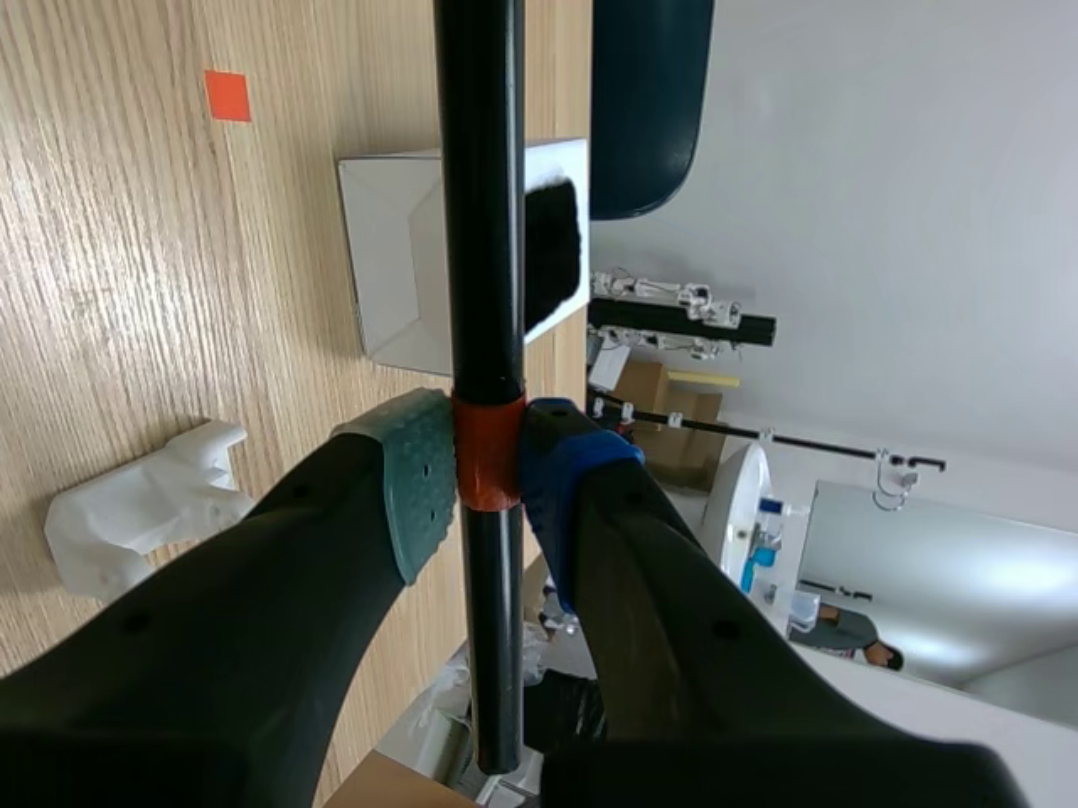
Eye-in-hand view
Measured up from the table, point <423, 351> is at 4.3 cm.
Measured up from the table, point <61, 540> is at 2.1 cm.
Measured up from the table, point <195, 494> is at 3.3 cm.
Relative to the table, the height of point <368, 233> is 1.5 cm.
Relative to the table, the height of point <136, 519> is 2.2 cm.
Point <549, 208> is 7.9 cm above the table.
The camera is 26.5 cm above the table.
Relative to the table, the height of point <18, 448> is 0.0 cm.
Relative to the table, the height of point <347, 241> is 0.0 cm.
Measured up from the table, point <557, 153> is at 7.7 cm.
